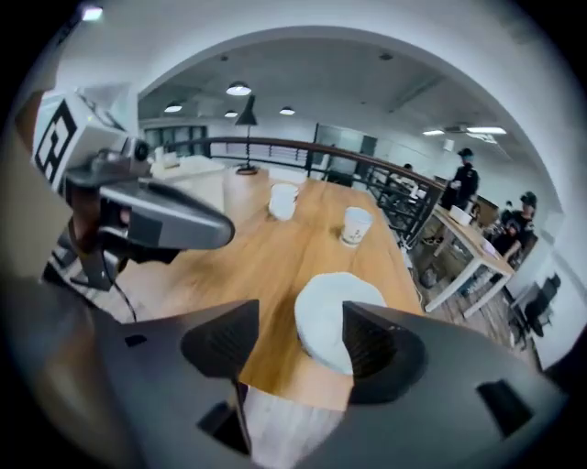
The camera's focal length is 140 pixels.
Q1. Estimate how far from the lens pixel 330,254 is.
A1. 32.3 centimetres, roughly.

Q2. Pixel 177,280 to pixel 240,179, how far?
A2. 63.7 centimetres

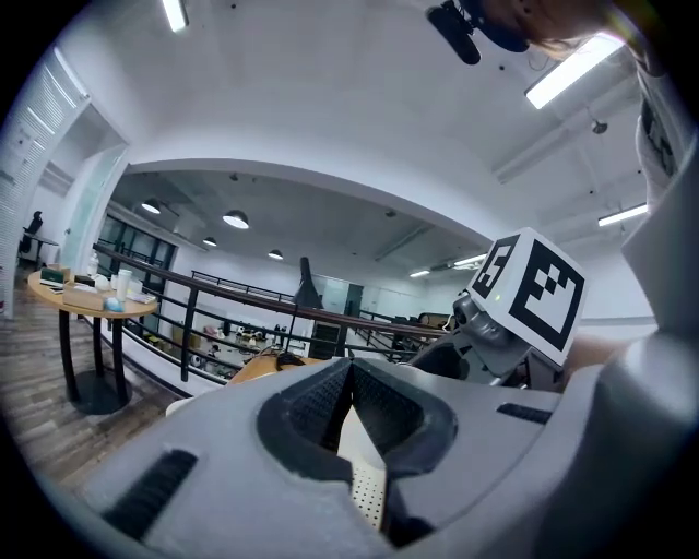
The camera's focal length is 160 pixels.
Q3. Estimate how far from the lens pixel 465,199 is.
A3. 164.9 centimetres, roughly.

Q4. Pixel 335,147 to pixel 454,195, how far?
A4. 142.1 centimetres

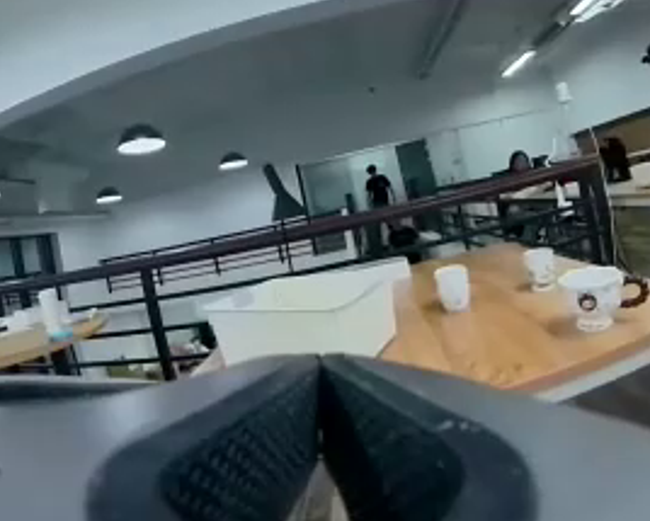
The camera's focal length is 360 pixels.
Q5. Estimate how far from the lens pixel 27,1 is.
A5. 166.1 centimetres, roughly.

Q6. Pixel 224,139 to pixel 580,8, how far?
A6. 609.3 centimetres

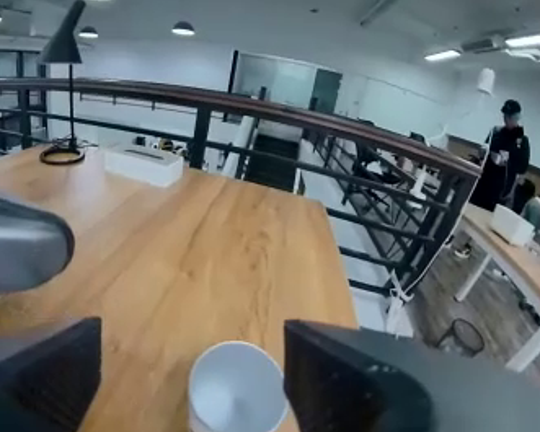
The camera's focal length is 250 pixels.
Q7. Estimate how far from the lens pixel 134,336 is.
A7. 23.5 centimetres, roughly.

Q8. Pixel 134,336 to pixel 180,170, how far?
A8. 50.0 centimetres

